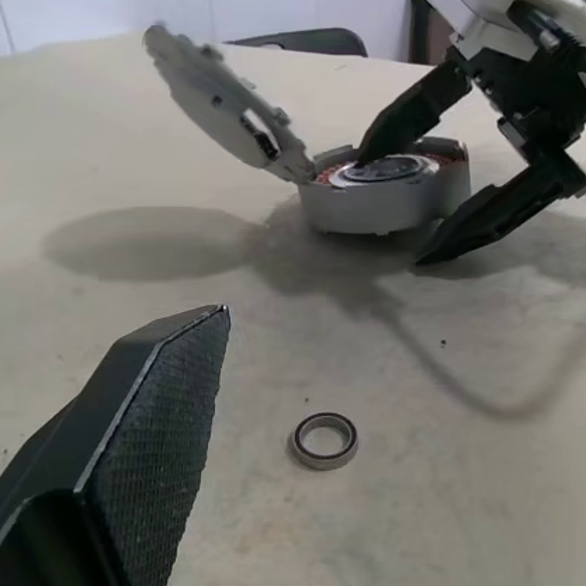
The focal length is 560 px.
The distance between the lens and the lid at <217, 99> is 22.1 cm.
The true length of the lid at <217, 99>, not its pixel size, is 9.5 cm.
